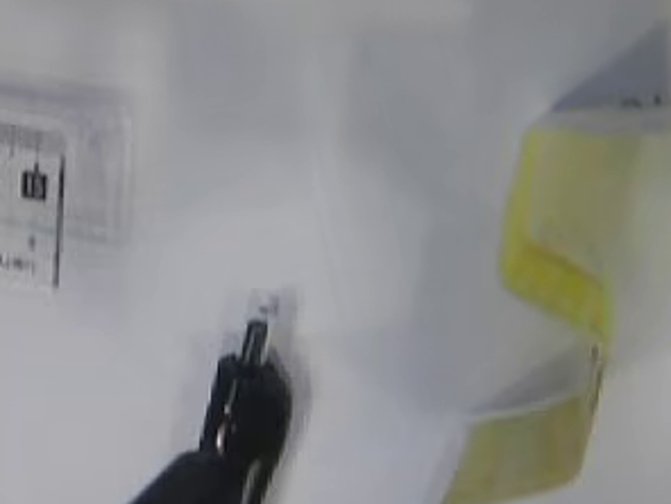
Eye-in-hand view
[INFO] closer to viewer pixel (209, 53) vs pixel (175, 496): pixel (175, 496)
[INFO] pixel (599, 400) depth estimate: 202mm
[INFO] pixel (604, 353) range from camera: 197mm
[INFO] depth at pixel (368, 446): 219mm
